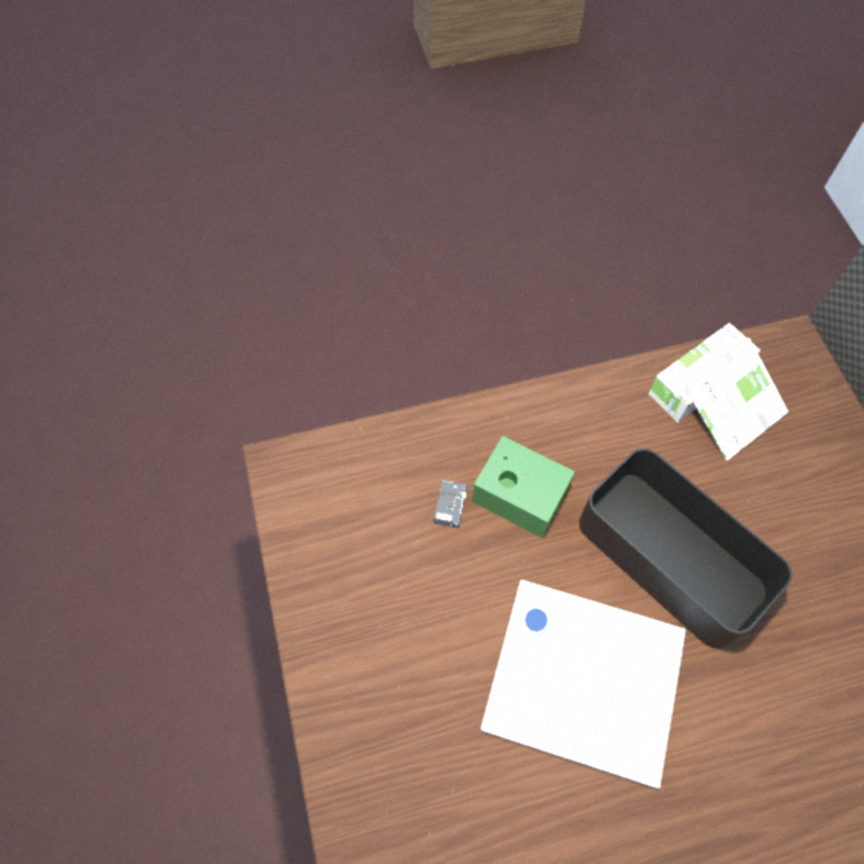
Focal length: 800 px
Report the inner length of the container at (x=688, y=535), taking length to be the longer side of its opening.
220 mm

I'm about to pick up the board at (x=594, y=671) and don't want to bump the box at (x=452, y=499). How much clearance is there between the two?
100 mm

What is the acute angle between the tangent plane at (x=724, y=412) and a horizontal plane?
32°

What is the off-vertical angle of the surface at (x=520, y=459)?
90°

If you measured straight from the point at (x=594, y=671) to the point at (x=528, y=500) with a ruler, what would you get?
207 mm

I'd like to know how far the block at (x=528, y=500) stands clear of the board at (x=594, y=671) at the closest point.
62 mm

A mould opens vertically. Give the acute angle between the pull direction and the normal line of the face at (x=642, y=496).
0°

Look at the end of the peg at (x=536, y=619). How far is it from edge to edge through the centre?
27 mm

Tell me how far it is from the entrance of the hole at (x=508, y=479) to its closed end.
23 mm

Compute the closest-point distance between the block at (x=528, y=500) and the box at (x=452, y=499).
9 mm

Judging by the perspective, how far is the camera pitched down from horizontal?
63°

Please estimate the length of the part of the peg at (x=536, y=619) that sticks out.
7 mm

